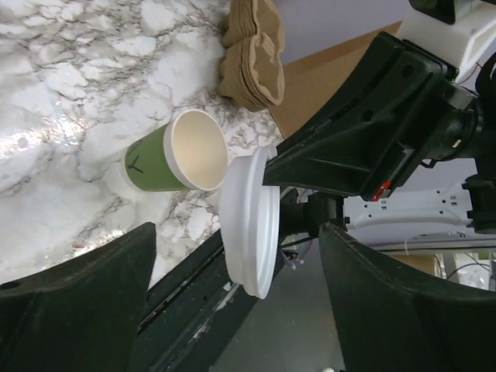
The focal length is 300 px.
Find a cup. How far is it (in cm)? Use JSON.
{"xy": [181, 156], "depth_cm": 31.7}
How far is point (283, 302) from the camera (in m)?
0.616
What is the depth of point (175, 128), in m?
0.302
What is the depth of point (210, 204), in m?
0.487
